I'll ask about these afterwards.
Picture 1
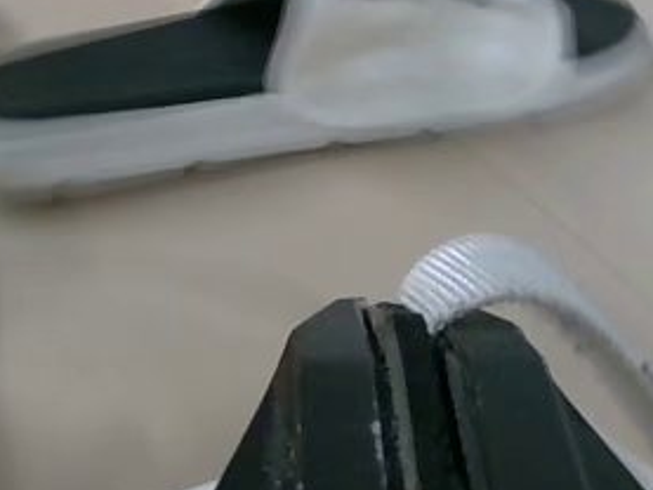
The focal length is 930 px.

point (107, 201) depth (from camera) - 0.309 meters.
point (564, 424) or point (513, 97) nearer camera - Point (564, 424).
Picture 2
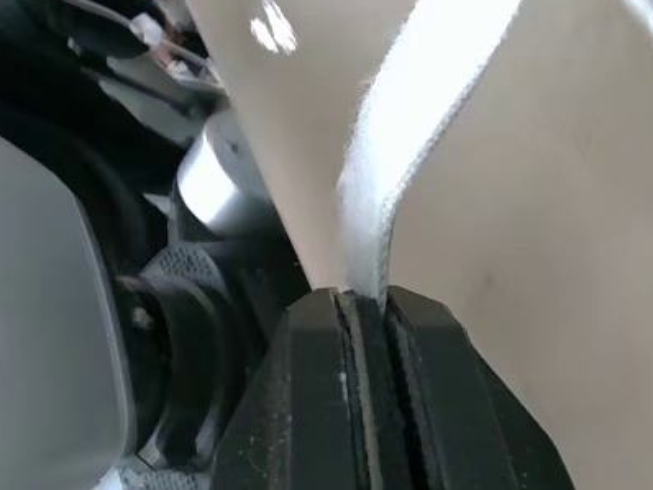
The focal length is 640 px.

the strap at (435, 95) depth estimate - 0.080 meters.
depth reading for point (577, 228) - 0.128 meters.
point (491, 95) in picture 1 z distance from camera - 0.309 meters.
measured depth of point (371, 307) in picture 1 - 0.085 meters.
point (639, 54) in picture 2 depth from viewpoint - 0.128 meters.
